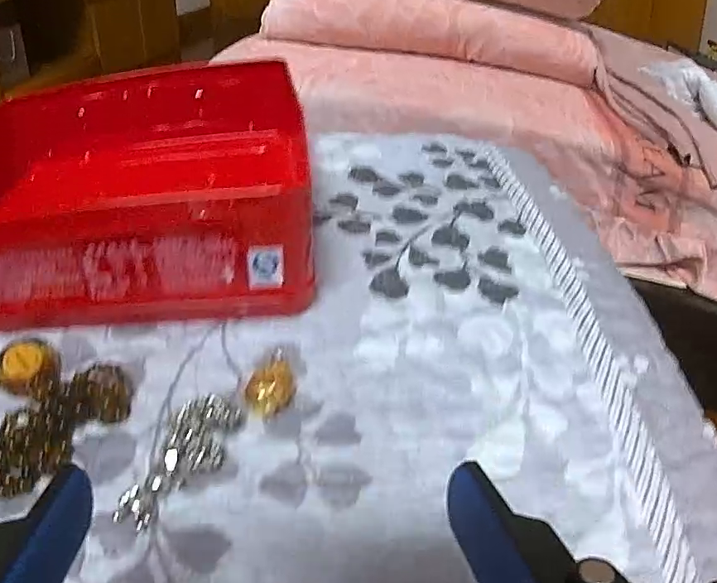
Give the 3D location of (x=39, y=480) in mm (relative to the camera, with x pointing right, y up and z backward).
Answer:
(-121, -72, -158)

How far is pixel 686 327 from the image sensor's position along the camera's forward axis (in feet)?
2.38

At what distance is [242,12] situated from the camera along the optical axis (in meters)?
3.46

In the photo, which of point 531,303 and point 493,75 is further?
point 493,75

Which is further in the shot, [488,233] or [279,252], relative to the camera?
[488,233]

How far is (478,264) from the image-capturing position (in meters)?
0.28

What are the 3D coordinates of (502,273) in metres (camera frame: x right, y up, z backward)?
(0.081, 0.011, -0.279)

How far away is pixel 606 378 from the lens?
0.22m

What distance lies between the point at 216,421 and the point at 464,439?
9.9 centimetres

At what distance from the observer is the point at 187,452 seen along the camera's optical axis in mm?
177

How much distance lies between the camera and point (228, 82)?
1.220ft

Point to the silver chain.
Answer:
(178, 450)

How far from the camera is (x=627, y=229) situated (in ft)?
2.34

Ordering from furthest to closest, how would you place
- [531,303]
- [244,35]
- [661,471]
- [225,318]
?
[244,35] > [531,303] > [225,318] > [661,471]

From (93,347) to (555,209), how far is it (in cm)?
30.7

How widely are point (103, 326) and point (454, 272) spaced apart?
0.18 metres

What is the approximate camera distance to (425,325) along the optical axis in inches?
9.50

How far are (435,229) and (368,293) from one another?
76mm
